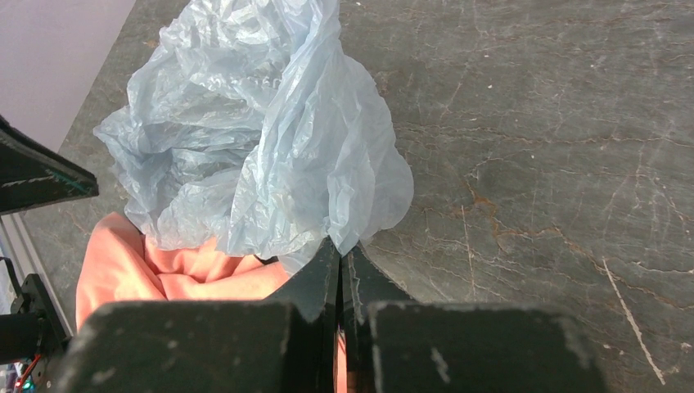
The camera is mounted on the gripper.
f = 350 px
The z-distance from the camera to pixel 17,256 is 58 cm.
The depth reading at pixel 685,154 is 20 cm.
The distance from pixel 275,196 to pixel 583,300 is 19 cm.
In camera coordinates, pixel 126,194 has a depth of 46 cm.
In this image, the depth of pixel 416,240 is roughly 27 cm.
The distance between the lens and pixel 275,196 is 14 cm.
